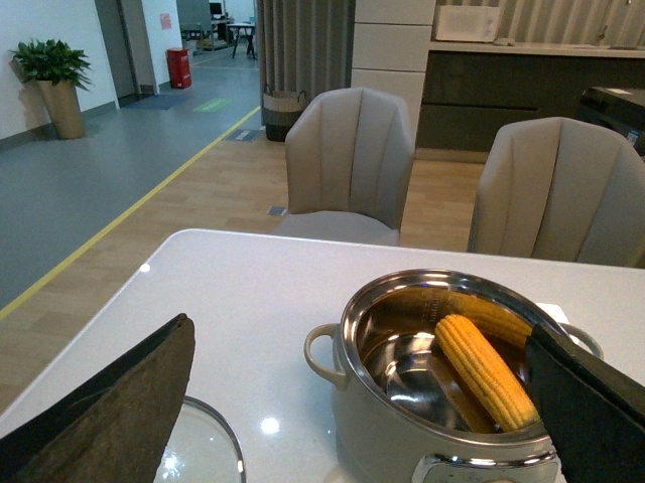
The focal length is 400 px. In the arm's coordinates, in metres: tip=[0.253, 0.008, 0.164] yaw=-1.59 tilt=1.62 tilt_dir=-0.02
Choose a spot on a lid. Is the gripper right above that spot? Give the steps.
Lid: at (202, 449)
Where the gripper would land: below the image
Offset right in the image ~ -0.133 m
Offset up in the image ~ 0.213 m
Image right, in the arm's axes = (cos(yaw), sin(yaw)) = (cos(-1.59), sin(-1.59)) = (-0.019, -1.000)
Image up, in the arm's axes = (-sin(yaw), cos(yaw)) = (1.000, -0.019)
Move = offset right * image right + offset up * image up = -0.133 * (-0.019, -1.000) + 0.213 * (1.000, -0.019) = (0.216, 0.129) m
Goal = tip + move = (0.253, 0.008) + (0.216, 0.129) = (0.469, 0.137) m
Length of the move = sqrt(0.216**2 + 0.129**2) = 0.252 m
Lined up (within 0.02 m)? 0.252 >= 0.02, so no
